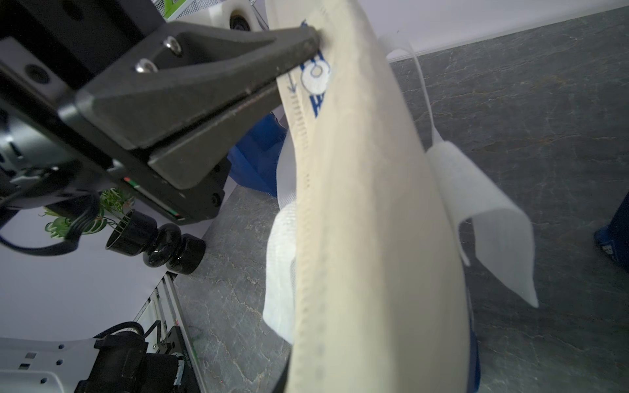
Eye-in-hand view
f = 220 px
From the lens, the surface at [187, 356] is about seventeen inches away.
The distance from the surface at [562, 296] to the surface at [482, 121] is eight inches.
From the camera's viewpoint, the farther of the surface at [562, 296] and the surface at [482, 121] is the surface at [482, 121].
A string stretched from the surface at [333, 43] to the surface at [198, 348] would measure twenty-one inches.
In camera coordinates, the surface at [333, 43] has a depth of three inches.
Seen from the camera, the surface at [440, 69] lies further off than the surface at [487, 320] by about eight inches.
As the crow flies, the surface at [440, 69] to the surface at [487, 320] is fifteen inches.
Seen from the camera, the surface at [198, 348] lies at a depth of seventeen inches.
